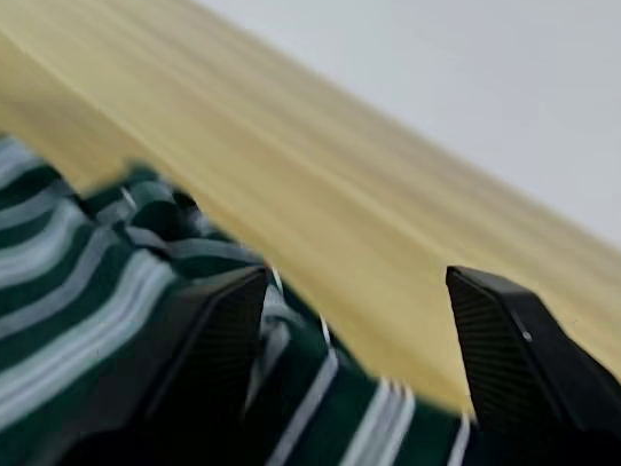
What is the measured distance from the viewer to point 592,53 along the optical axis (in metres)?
0.39

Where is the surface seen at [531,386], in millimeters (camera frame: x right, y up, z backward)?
(37, -26, -56)

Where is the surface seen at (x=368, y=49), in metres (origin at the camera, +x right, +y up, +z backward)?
(0.082, 0.258, -0.504)

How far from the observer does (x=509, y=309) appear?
0.213 feet

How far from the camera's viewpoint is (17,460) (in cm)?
12.6

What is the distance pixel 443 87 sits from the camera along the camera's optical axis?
48.1 cm

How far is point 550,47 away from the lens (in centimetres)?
41.1

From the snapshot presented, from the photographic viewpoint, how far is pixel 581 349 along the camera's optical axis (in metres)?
0.06

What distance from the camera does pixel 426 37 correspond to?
468 mm

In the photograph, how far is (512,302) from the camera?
0.218ft

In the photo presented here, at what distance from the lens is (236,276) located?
87 mm

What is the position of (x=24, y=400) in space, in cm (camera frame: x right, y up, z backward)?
(-11.1, -6.5, -13.4)
